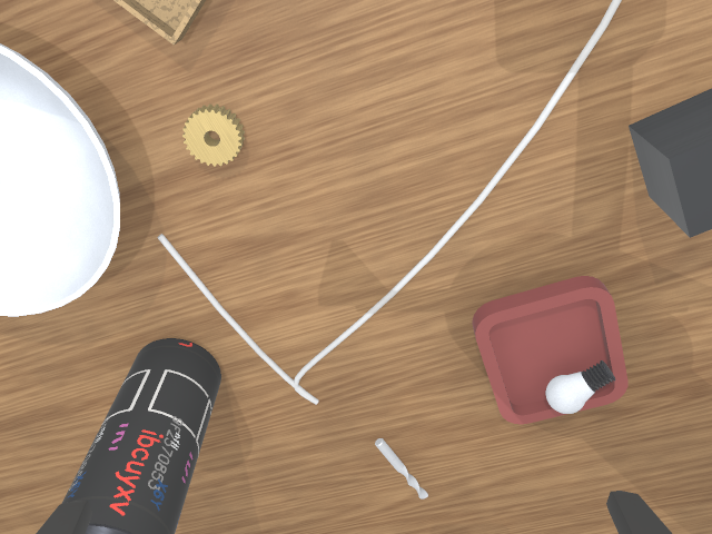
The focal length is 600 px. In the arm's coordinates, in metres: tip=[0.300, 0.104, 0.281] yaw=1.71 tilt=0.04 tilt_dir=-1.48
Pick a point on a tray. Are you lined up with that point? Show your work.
Tray: at (549, 345)
Going straight down, the gripper lands at: (360, 133)
Error right in the picture ≈ 0.115 m
Error up in the picture ≈ -0.126 m
Picture right, in the arm's axes = (cos(yaw), sin(yaw)) = (cos(1.71), sin(1.71)) = (-0.139, 0.990)
Picture up, in the arm's axes = (-sin(yaw), cos(yaw)) = (-0.990, -0.139)
Move = error right × picture right + error up × picture up = 0.115 × (-0.139, 0.990) + (-0.126) × (-0.990, -0.139) = (0.109, 0.131) m
New position = tip + move = (0.300, 0.104) + (0.109, 0.131) = (0.409, 0.235) m
Distance to move = √(0.109² + 0.131²) = 0.170 m
Lined up (within 0.02 m)? 0.170 ≥ 0.02, so no
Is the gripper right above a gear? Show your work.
Gear: at (218, 125)
Going straight down, the gripper lands at: (360, 133)
Error right in the picture ≈ -0.067 m
Error up in the picture ≈ 0.006 m
Picture right, in the arm's axes = (cos(yaw), sin(yaw)) = (cos(1.71), sin(1.71)) = (-0.139, 0.990)
Picture up, in the arm's axes = (-sin(yaw), cos(yaw)) = (-0.990, -0.139)
Move = error right × picture right + error up × picture up = -0.067 × (-0.139, 0.990) + 0.006 × (-0.990, -0.139) = (0.003, -0.067) m
New position = tip + move = (0.300, 0.104) + (0.003, -0.067) = (0.303, 0.037) m
Distance to move = √(0.003² + (-0.067)²) = 0.067 m
Lined up (within 0.02 m)? 0.067 ≥ 0.02, so no
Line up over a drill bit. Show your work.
Drill bit: at (399, 466)
Going straight down, the gripper lands at: (360, 133)
Error right in the picture ≈ 0.030 m
Error up in the picture ≈ -0.230 m
Picture right, in the arm's axes = (cos(yaw), sin(yaw)) = (cos(1.71), sin(1.71)) = (-0.139, 0.990)
Picture up, in the arm's axes = (-sin(yaw), cos(yaw)) = (-0.990, -0.139)
Move = error right × picture right + error up × picture up = 0.030 × (-0.139, 0.990) + (-0.230) × (-0.990, -0.139) = (0.224, 0.062) m
New position = tip + move = (0.300, 0.104) + (0.224, 0.062) = (0.524, 0.166) m
Distance to move = √(0.224² + 0.062²) = 0.232 m
Lined up already (within 0.02 m)? 0.232 ≥ 0.02, so no
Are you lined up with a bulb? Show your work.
Bulb: at (576, 387)
Going straight down, the gripper lands at: (360, 133)
Error right in the picture ≈ 0.129 m
Error up in the picture ≈ -0.143 m
Picture right, in the arm's axes = (cos(yaw), sin(yaw)) = (cos(1.71), sin(1.71)) = (-0.139, 0.990)
Picture up, in the arm's axes = (-sin(yaw), cos(yaw)) = (-0.990, -0.139)
Move = error right × picture right + error up × picture up = 0.129 × (-0.139, 0.990) + (-0.143) × (-0.990, -0.139) = (0.124, 0.148) m
New position = tip + move = (0.300, 0.104) + (0.124, 0.148) = (0.424, 0.252) m
Distance to move = √(0.124² + 0.148²) = 0.193 m
Lined up (within 0.02 m)? 0.193 ≥ 0.02, so no
